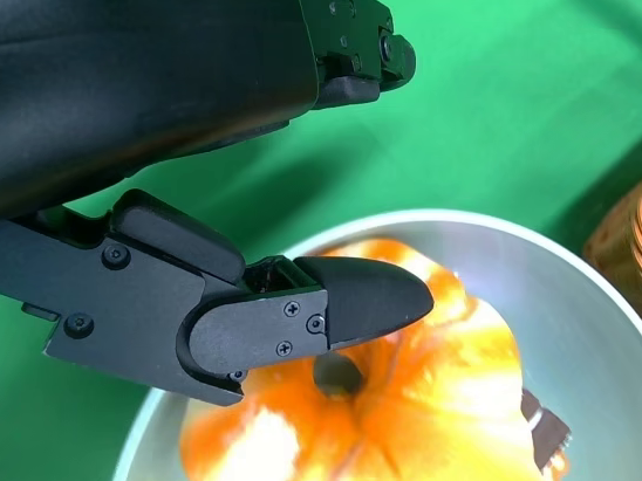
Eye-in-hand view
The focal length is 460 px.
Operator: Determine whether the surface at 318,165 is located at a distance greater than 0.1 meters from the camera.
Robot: yes
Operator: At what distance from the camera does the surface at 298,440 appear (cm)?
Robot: 13.8 centimeters, roughly.
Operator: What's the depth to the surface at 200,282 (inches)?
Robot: 3.9 inches from the camera.
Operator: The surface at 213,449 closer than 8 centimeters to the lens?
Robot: no
